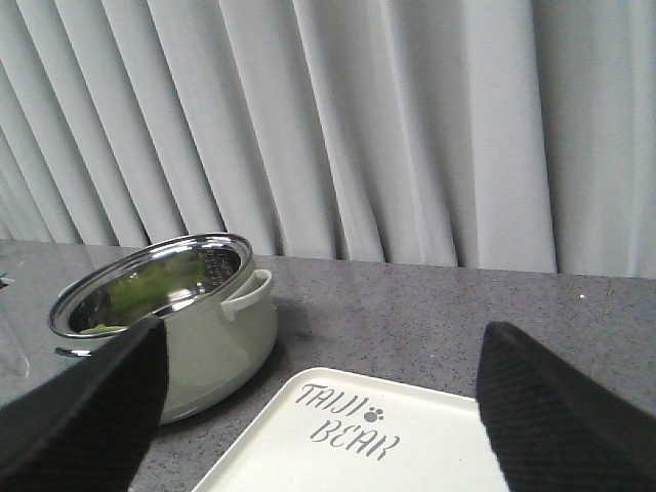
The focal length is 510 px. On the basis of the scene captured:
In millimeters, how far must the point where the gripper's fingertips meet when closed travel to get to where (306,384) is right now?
471

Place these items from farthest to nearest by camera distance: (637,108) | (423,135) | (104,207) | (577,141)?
(104,207) > (423,135) > (577,141) > (637,108)

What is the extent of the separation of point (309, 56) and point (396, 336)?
40.1cm

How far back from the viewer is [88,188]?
1.19 m

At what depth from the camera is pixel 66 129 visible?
1.11 metres

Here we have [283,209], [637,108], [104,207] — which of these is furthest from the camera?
[104,207]

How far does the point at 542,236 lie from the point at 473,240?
10.0 centimetres

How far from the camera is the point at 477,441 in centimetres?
44.8

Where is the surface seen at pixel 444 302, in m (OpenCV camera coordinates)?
(0.158, 0.099, 0.685)

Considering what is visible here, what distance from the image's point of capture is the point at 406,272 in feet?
2.61

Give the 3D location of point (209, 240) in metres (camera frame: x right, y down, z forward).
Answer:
(-0.164, 0.015, 0.704)

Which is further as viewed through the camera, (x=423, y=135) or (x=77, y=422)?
(x=423, y=135)

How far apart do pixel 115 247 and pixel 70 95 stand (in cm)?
37.5

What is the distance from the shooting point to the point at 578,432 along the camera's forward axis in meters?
0.08

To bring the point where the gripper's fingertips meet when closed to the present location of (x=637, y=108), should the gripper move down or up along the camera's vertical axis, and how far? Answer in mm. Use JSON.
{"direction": "up", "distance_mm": 161}

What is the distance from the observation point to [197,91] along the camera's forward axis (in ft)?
2.80

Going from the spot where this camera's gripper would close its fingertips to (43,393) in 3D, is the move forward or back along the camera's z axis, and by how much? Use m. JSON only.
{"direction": "back", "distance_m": 0.039}

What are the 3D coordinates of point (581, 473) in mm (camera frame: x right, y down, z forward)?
(39, 38, 78)

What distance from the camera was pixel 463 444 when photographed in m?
0.45

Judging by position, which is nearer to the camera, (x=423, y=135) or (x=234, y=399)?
(x=234, y=399)

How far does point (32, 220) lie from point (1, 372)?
0.72 m

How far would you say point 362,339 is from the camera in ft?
2.11

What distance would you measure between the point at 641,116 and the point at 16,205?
4.745 ft

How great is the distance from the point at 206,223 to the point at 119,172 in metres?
0.24

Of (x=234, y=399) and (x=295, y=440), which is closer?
(x=295, y=440)

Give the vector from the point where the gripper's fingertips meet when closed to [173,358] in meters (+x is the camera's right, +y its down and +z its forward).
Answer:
(-0.156, 0.101, 0.395)

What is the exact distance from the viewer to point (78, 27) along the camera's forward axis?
91.4cm
